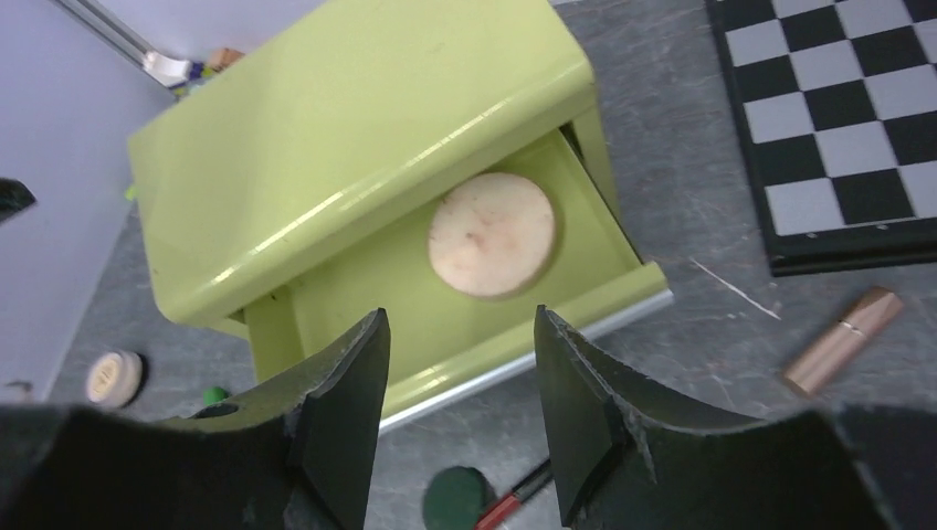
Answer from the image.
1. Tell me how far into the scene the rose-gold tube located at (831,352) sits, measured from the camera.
approximately 28.3 cm
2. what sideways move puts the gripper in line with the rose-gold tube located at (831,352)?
22.0 cm to the right
